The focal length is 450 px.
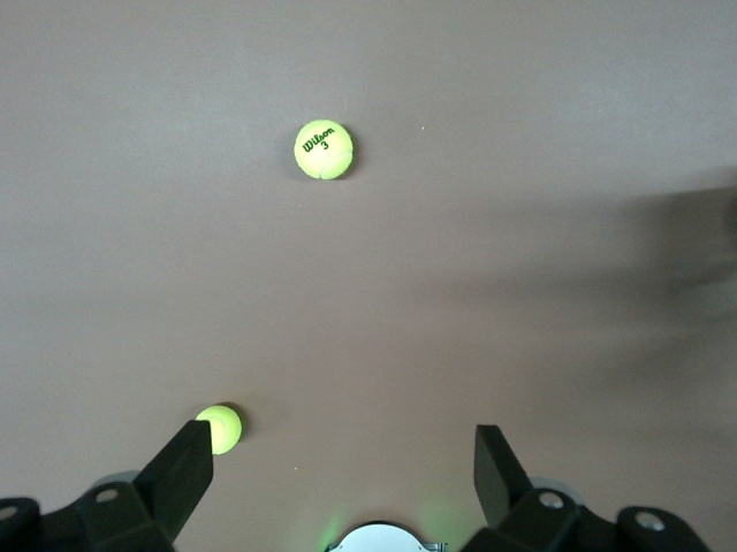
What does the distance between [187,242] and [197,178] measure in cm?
8.7

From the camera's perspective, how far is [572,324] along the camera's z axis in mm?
610

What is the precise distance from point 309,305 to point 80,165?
0.354m

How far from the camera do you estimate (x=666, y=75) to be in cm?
52.4

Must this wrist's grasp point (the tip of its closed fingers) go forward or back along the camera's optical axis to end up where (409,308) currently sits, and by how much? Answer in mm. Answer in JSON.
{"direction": "forward", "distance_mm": 450}

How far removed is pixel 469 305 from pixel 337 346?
0.192 meters

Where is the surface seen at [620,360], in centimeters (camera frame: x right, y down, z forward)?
(34.7, 11.1, 62.0)

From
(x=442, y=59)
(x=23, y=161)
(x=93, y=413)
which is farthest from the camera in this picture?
(x=93, y=413)

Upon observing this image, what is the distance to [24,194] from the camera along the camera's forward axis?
59.7 centimetres

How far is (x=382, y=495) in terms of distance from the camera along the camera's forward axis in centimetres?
69.6

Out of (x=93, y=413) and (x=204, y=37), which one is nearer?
(x=204, y=37)

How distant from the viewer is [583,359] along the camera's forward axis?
2.040 ft

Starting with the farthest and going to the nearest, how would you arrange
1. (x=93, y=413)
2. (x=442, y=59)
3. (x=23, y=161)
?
(x=93, y=413) > (x=23, y=161) > (x=442, y=59)

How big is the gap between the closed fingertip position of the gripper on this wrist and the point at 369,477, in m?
0.578

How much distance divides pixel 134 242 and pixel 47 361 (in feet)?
0.794

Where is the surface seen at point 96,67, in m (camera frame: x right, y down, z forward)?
(-0.344, -0.267, 0.551)

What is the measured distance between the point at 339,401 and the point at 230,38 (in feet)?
1.648

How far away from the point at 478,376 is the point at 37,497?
0.739 metres

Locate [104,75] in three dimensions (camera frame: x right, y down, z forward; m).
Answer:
(-0.335, -0.258, 0.553)

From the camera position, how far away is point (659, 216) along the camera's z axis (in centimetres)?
56.7

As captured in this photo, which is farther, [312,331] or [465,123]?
[312,331]

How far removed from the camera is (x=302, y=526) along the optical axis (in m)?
0.719

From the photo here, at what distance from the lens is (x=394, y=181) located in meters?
0.571

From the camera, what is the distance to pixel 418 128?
21.77 inches

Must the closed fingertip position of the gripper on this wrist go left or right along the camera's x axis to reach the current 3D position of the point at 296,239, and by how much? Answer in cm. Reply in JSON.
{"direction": "left", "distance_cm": 9.1}

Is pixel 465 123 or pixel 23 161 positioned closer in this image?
pixel 465 123

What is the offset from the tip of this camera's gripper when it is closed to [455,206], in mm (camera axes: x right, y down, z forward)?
(118, -158, 412)
